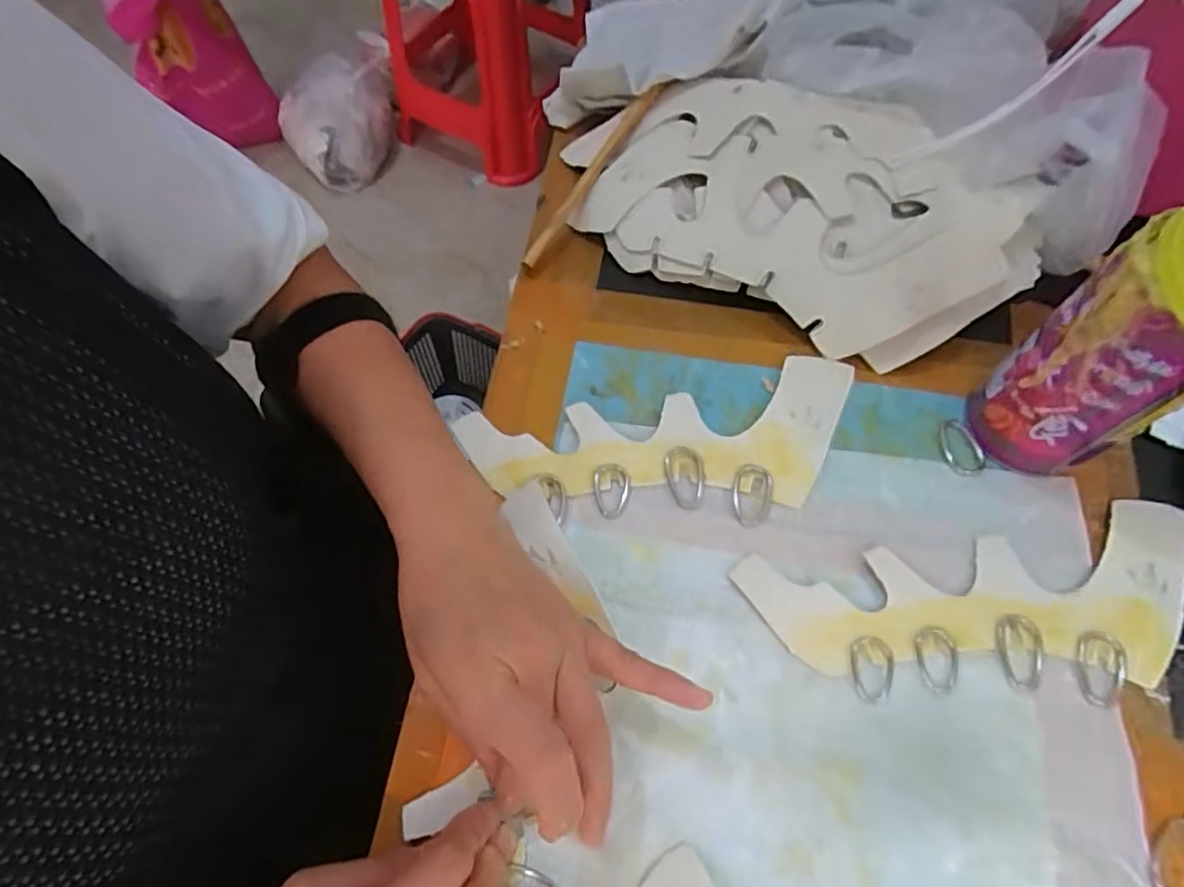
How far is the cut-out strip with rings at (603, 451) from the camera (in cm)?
35.5
